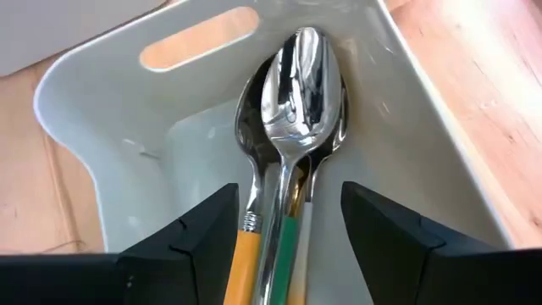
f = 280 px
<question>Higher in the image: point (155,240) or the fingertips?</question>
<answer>the fingertips</answer>
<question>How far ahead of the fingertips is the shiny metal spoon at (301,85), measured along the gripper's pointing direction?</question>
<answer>3.7 cm</answer>
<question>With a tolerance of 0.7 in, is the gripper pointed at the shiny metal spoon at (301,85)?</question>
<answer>no</answer>
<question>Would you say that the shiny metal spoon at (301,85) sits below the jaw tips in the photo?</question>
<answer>no</answer>
